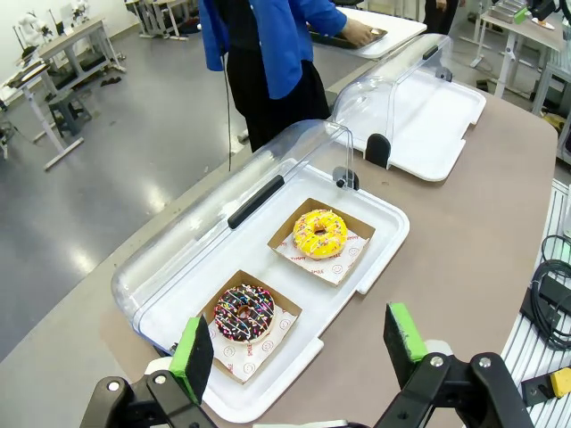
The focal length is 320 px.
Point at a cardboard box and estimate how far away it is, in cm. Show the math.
Pixel: (334, 274)
Edge pixels: (287, 218), (358, 259)
Span in the image = sqrt((358 - 287)^2 + (259 - 218)^2) = 82 px
Actual span: about 14.4 cm
Depth = focal length * actual span / span in the image = 320 * 14.4 / 82 = 56.2 cm
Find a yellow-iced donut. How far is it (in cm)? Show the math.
Pixel: (319, 232)
Edge pixels: (293, 234), (346, 234)
Span in the image = 346 - 293 = 53 px
Actual span: about 9.0 cm
Depth = focal length * actual span / span in the image = 320 * 9.0 / 53 = 54.3 cm
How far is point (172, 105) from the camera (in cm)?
244.4
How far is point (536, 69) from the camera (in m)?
2.51
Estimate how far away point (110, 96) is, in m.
2.77
